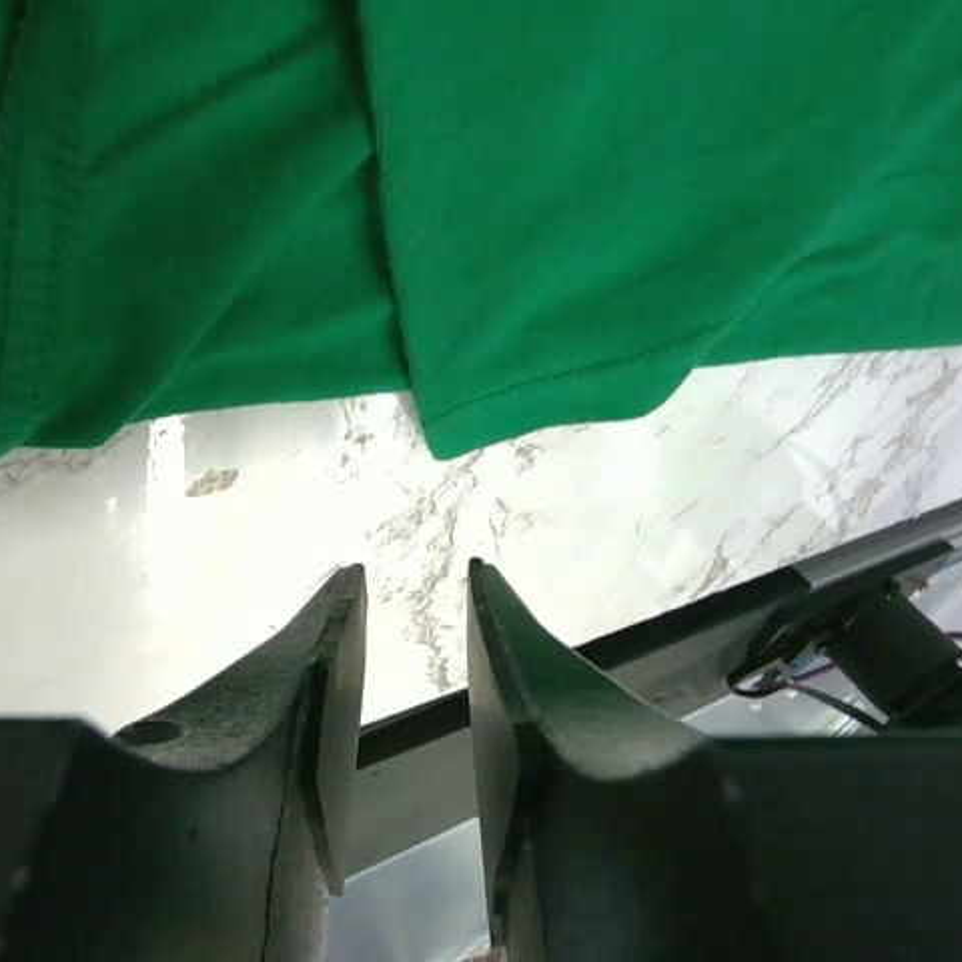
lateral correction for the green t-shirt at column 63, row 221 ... left
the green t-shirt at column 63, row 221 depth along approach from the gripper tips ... 8 millimeters
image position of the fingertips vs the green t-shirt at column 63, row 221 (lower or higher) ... lower
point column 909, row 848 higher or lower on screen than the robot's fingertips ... lower
